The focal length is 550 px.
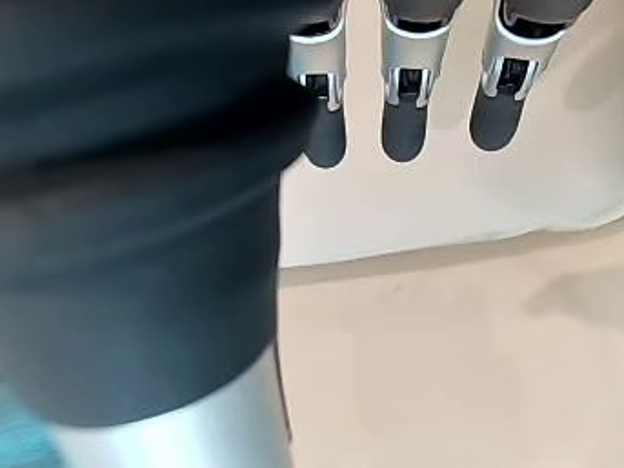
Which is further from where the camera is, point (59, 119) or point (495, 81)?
point (495, 81)

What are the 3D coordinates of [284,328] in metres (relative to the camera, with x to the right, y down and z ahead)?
(-0.015, 0.055, 0.327)

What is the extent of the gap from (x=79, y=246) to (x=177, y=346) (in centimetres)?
1.6

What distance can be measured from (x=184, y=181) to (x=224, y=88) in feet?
0.033

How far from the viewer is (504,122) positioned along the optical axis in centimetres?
16.3

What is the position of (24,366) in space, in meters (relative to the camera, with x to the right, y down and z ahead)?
(-0.031, 0.015, 0.065)

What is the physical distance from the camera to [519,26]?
11.9cm

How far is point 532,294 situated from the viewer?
0.243 metres

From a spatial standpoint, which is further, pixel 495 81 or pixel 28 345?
pixel 495 81

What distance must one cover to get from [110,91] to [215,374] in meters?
0.035

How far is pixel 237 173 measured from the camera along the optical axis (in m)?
0.058

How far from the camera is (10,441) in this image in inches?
13.34

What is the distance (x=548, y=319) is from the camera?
0.784 feet

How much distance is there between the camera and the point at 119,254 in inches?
2.24

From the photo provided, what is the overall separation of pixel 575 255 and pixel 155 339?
214 mm

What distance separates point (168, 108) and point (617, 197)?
8.93 inches

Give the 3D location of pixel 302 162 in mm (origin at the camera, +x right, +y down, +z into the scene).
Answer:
(-4, -39, 305)

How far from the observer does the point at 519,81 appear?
0.140 metres

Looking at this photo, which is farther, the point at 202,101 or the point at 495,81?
the point at 495,81

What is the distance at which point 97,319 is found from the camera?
6.1 centimetres
